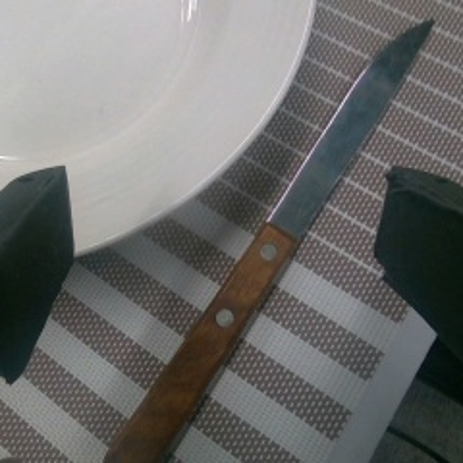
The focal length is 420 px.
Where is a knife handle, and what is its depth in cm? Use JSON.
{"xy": [139, 444], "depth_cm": 13.2}
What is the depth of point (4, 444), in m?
0.146
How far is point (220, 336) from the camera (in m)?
0.140
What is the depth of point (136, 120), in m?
0.164
